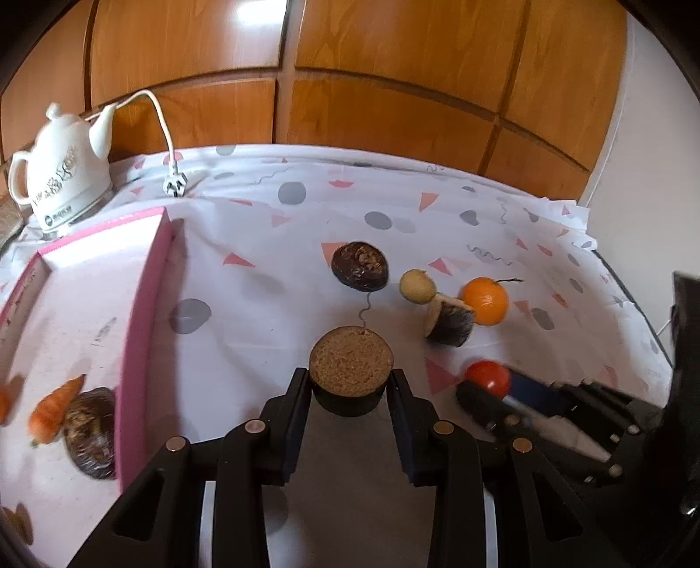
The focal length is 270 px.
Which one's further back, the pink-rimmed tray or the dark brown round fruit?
The dark brown round fruit.
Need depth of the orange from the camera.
Around 7.2 inches.
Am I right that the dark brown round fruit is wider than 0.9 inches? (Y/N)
Y.
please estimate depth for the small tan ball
Around 7.5 inches.
